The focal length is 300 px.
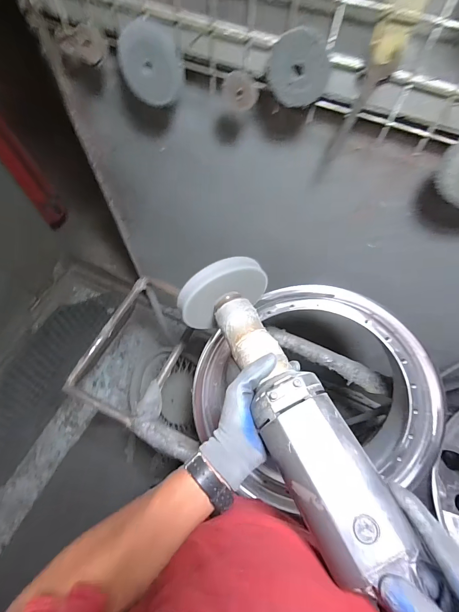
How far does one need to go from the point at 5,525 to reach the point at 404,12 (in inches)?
64.58

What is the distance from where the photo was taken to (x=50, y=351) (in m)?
1.292

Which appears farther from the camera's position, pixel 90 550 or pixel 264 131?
pixel 264 131

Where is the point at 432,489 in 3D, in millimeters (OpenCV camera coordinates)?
(456, 411, 670)

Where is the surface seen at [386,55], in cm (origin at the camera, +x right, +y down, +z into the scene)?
(19.0, -30.5, 36.3)

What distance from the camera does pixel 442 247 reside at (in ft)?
2.039

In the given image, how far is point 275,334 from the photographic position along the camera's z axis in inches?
28.24

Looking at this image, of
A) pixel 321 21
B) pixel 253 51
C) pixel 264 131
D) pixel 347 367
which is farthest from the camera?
pixel 347 367

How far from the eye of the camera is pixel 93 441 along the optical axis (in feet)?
3.965

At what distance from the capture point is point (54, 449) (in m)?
1.204

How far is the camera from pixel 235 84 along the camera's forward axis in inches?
17.84

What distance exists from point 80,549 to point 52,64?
768mm

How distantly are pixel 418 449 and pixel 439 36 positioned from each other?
1.904 feet

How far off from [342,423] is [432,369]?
0.875 ft

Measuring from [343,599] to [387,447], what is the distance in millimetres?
344

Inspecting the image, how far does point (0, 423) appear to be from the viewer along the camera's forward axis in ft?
3.869

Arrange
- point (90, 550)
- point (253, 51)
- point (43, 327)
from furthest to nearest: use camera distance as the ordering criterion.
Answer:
point (43, 327) → point (253, 51) → point (90, 550)

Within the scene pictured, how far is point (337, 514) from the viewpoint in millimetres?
283

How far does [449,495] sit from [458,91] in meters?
0.999

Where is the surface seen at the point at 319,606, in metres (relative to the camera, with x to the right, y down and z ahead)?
(0.077, 0.256, 0.254)

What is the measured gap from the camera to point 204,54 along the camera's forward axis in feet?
1.481

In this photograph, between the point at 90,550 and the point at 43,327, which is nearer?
the point at 90,550

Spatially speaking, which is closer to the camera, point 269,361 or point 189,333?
point 269,361
